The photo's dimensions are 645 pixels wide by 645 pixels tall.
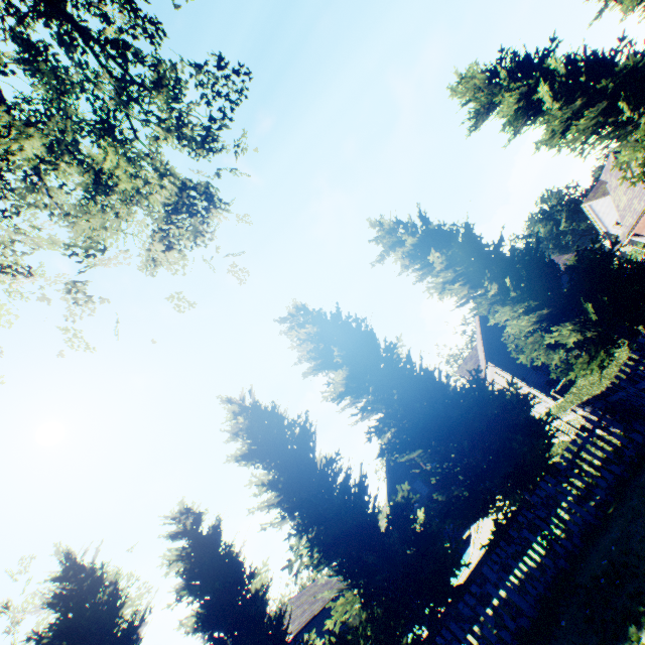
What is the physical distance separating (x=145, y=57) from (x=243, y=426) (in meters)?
12.0

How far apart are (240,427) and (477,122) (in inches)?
791

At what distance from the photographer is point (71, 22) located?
17.0 ft

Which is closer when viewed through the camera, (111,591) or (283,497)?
(283,497)

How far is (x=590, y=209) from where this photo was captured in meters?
53.1

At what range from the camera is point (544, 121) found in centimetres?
1493

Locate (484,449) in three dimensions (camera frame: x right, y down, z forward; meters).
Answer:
(4.93, 3.88, 9.82)

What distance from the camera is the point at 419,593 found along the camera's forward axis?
409 inches

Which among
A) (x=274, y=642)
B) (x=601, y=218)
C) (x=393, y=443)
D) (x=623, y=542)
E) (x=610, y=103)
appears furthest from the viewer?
(x=601, y=218)

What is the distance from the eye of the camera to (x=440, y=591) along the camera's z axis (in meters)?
9.16

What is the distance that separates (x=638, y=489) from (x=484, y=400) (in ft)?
12.0

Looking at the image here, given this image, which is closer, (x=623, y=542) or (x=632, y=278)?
(x=623, y=542)

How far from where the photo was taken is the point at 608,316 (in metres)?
10.4

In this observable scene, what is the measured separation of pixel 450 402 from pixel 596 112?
13856 mm

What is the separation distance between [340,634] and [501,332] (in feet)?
105

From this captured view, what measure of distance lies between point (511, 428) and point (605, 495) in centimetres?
238

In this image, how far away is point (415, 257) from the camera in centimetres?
1513

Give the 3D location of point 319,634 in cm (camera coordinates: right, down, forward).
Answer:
(-30, 3666, 3791)

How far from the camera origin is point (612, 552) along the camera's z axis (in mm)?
6184

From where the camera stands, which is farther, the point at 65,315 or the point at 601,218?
the point at 601,218

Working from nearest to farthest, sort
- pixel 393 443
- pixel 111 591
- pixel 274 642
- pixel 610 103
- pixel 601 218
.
pixel 393 443, pixel 274 642, pixel 610 103, pixel 111 591, pixel 601 218

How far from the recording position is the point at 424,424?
35.1ft

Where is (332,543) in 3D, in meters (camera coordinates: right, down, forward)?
(0.32, 7.33, 10.69)
